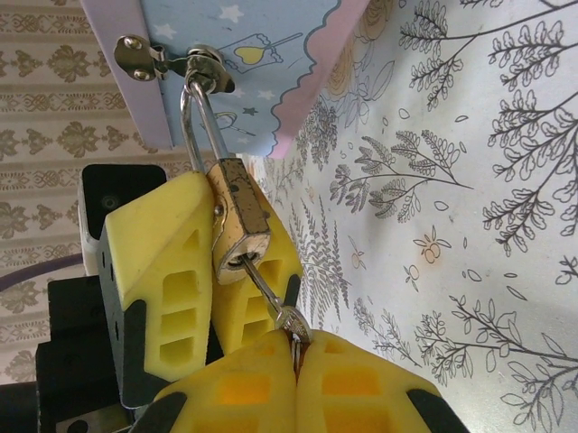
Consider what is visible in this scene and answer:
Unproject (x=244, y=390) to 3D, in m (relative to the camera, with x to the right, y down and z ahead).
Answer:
(-0.010, 0.036, 0.073)

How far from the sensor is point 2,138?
2.086 feet

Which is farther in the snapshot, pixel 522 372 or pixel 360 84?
pixel 360 84

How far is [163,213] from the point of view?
0.322 feet

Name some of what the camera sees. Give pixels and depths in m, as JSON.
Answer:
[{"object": "thin silvery key", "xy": [269, 293], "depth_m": 0.102}]

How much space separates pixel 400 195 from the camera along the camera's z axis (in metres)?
0.134

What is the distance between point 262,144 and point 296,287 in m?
0.092

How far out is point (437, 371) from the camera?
0.402 feet

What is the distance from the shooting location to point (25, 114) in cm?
64.3

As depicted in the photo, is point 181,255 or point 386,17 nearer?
point 181,255

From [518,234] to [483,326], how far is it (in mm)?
31

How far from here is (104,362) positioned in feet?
0.428

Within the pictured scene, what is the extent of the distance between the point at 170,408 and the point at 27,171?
2.502 ft

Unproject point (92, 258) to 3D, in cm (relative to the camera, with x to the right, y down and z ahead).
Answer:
(-9.8, 2.1, 17.2)

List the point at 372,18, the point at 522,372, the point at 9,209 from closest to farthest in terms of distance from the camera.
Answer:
the point at 522,372, the point at 372,18, the point at 9,209

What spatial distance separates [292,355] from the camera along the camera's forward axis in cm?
7.7

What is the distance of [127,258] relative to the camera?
0.321ft

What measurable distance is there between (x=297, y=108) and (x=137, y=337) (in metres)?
0.108
